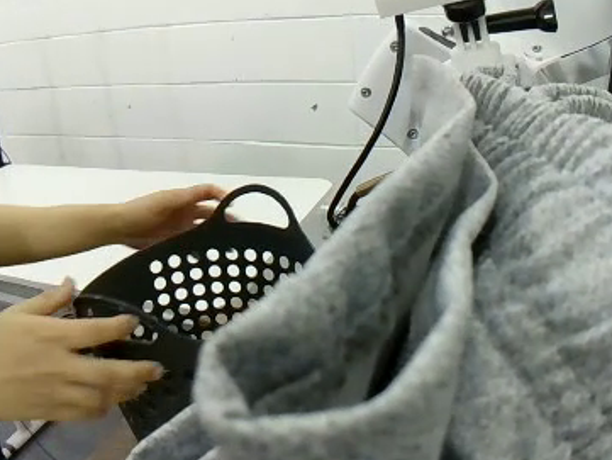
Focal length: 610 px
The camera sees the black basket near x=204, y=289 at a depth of 0.70 m.
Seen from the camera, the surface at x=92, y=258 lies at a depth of 1.10 m.
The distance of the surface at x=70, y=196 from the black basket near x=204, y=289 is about 0.85 m.
